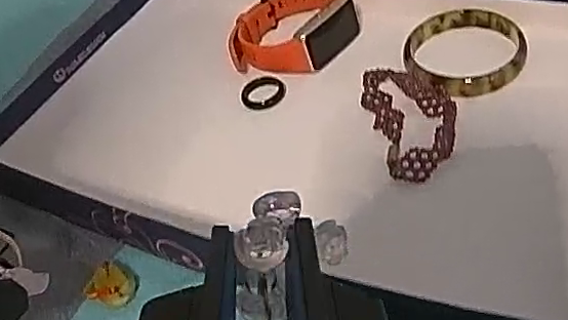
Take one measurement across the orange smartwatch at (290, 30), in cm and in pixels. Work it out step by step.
Physical size ≈ 6.9 cm
Opposite edges: (230, 35), (359, 25)
Size in the image = sqrt((359 - 230)^2 + (35 - 25)^2) = 129 px
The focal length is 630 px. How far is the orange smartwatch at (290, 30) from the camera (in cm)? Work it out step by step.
Distance from the camera = focal length * physical size / size in the image = 630 * 6.9 / 129 = 33.7 cm
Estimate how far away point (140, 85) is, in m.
0.36
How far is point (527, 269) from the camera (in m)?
0.20
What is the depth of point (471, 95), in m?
0.28
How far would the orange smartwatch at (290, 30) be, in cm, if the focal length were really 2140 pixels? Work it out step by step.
Distance from the camera = focal length * physical size / size in the image = 2140 * 6.9 / 129 = 114.5 cm
